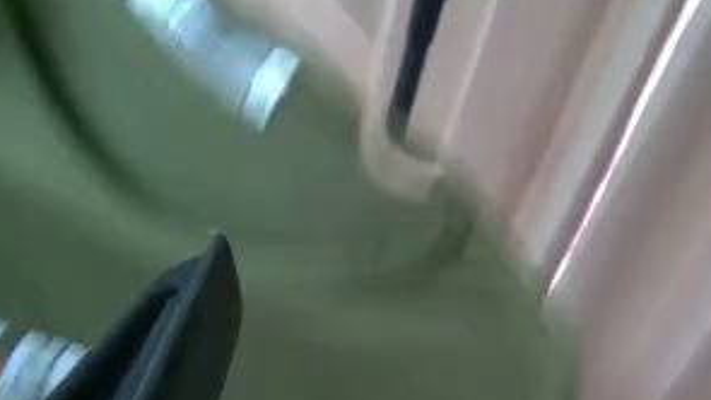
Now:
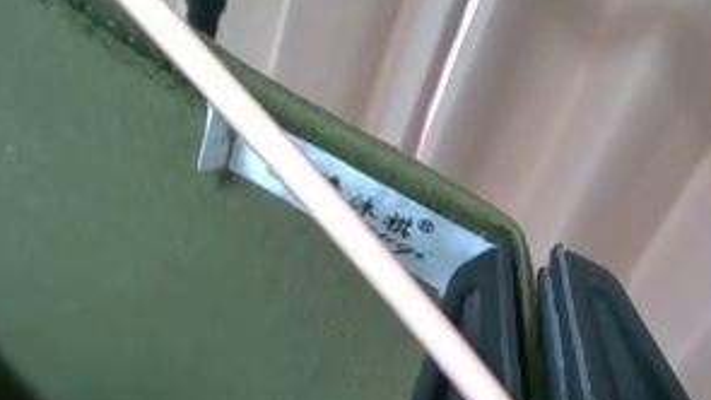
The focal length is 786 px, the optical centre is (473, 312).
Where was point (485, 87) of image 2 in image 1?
[702, 81]
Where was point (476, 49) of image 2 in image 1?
[695, 40]
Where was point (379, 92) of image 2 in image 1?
[587, 84]
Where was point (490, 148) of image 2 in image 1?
[701, 144]
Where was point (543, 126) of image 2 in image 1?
out of view
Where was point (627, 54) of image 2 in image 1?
out of view
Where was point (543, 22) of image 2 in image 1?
out of view
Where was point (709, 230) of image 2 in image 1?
out of view
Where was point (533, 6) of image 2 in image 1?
out of view
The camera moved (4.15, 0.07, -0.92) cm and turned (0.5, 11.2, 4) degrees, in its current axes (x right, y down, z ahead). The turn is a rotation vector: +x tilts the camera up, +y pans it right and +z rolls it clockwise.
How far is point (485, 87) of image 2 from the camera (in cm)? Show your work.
Same point in image 1: (702, 81)
Lens distortion: small
With the camera's turn undone = (702, 81) rotated by (-0.5, -11.2, -4) degrees = (527, 87)
Parallax in x = 527 - 485 = 42 px
Pixels from centre = 527 - 473 = 54 px
Depth = (focal length * move right - pixels from centre * move ahead) / parallax = (786 * 4.15 - 54 * (-0.92)) / 42 = (3261.9 - (-49.68)) / 42 = 3311.58 / 42 = 78.8 cm
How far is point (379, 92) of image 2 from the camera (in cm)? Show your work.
Same point in image 1: (587, 84)
Lens distortion: small
With the camera's turn undone = (587, 84) rotated by (-0.5, -11.2, -4) degrees = (417, 91)
Parallax in x = 417 - 379 = 38 px
Pixels from centre = 417 - 473 = -56 px
Depth = (focal length * move right - pixels from centre * move ahead) / parallax = (786 * 4.15 - (-56) * (-0.92)) / 38 = (3261.9 - 51.52) / 38 = 3210.38 / 38 = 84.5 cm
